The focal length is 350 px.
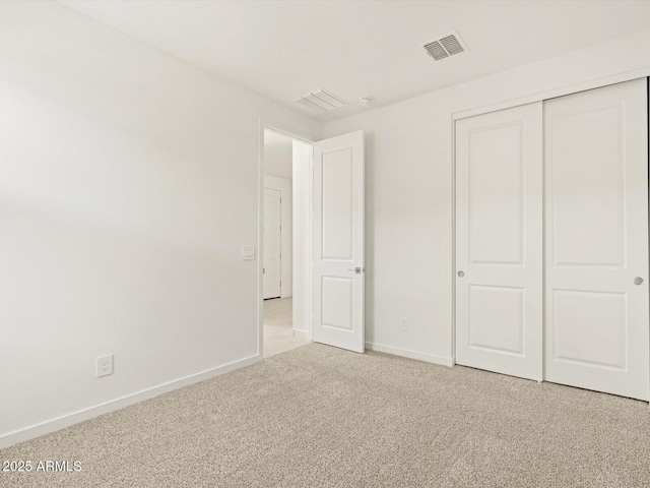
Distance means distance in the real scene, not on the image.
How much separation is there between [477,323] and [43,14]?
381 cm

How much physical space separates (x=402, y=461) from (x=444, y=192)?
7.51ft

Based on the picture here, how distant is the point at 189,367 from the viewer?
2783 mm

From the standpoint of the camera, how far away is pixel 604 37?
8.09 ft

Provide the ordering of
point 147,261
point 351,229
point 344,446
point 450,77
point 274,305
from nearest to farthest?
point 344,446 → point 147,261 → point 450,77 → point 351,229 → point 274,305

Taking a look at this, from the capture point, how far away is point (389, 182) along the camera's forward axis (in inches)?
143

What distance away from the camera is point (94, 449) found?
188 cm

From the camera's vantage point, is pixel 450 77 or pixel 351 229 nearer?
pixel 450 77

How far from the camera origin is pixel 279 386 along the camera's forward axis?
2.73 m

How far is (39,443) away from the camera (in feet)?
6.38

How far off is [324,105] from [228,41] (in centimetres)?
132

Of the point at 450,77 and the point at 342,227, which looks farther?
the point at 342,227

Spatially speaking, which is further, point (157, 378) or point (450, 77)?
point (450, 77)

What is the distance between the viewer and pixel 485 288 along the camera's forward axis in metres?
3.10

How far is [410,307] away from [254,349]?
62.0 inches

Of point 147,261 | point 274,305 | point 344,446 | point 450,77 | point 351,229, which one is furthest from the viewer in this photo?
point 274,305

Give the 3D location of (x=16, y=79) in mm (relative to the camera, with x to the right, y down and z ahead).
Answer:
(-1716, -913, 1952)

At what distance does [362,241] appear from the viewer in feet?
11.9

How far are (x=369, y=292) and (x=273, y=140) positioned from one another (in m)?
2.73

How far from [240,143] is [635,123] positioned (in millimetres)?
3035

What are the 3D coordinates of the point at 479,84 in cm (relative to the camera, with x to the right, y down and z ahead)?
(136, -140, 308)

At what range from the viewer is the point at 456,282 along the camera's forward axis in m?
3.25

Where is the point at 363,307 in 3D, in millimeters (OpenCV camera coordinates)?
(391, 652, 3600)
